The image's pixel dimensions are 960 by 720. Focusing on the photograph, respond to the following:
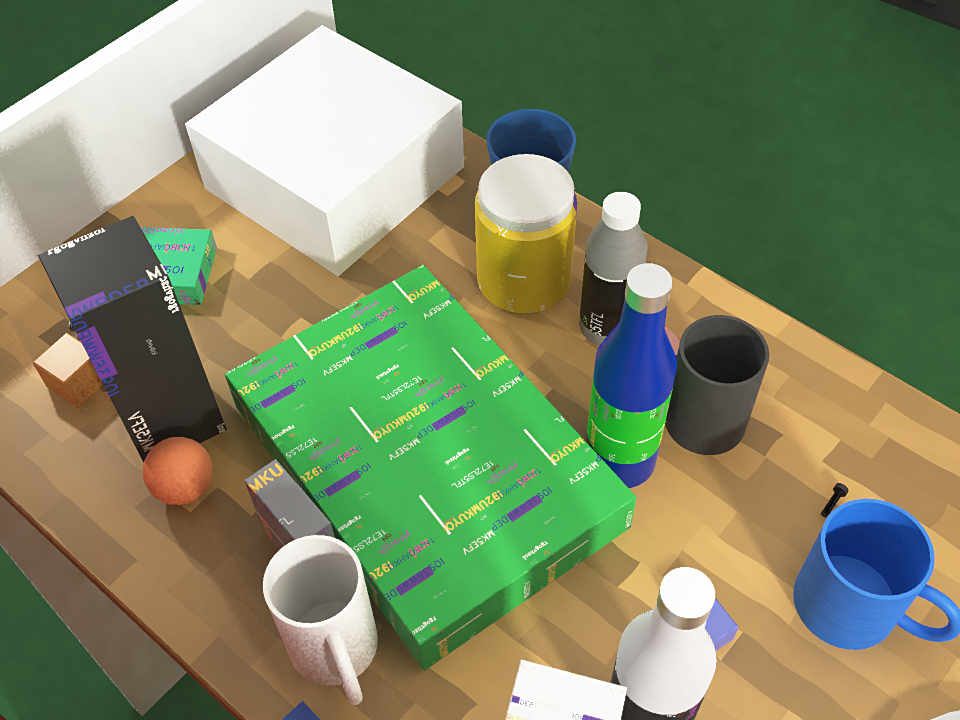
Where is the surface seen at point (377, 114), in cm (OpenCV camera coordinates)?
(-9.7, -23.2, 105.2)

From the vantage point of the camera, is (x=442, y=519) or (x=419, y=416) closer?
(x=442, y=519)

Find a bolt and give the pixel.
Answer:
(834,499)

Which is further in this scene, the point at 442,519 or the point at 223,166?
the point at 223,166

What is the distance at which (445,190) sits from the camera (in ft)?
3.657

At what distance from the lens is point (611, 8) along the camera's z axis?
274.5cm

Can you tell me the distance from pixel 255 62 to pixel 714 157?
148.6cm

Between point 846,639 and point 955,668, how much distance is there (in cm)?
8.5

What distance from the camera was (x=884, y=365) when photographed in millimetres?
2105

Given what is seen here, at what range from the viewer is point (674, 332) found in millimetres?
1006

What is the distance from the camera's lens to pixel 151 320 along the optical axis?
808 millimetres

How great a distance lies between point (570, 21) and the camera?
2.718 m

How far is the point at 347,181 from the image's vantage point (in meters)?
1.001

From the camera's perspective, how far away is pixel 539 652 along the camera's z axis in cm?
83.3

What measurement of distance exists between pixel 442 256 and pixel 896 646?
0.522m

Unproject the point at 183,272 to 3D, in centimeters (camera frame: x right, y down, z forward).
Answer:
(-27.3, -8.0, 102.2)

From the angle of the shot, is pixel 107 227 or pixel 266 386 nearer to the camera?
pixel 107 227

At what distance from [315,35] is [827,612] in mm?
732
